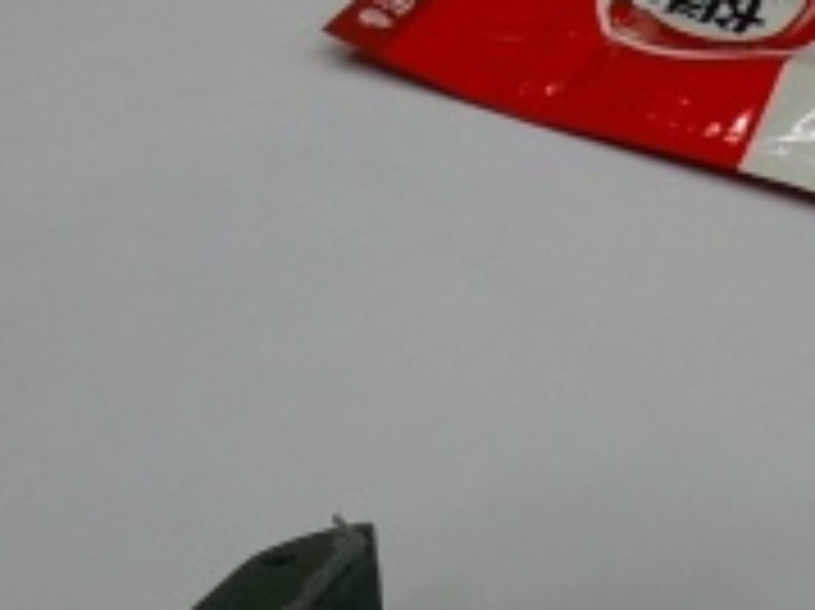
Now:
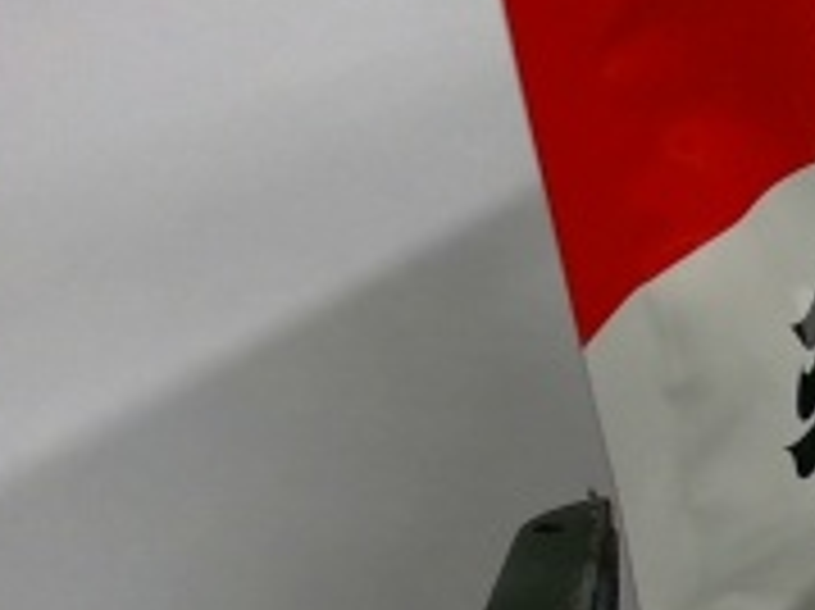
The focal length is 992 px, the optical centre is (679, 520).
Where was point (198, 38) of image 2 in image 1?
out of view
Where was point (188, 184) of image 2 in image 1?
out of view
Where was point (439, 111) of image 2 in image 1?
out of view
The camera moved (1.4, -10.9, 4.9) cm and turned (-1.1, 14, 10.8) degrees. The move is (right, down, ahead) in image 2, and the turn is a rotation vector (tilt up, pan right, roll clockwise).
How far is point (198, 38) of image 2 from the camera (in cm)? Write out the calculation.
In image 1: out of view, so can't triangulate
Depth ≈ 29.7 cm
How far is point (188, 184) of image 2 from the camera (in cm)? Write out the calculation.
In image 1: out of view, so can't triangulate
Depth ≈ 25.0 cm
